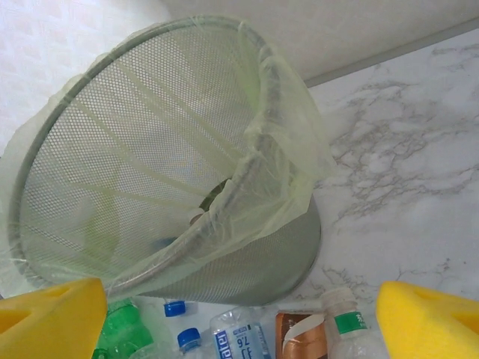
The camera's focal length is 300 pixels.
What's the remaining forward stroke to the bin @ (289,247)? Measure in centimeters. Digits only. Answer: 17
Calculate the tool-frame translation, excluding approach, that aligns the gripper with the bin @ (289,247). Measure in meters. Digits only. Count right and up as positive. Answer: (0.05, -0.11)
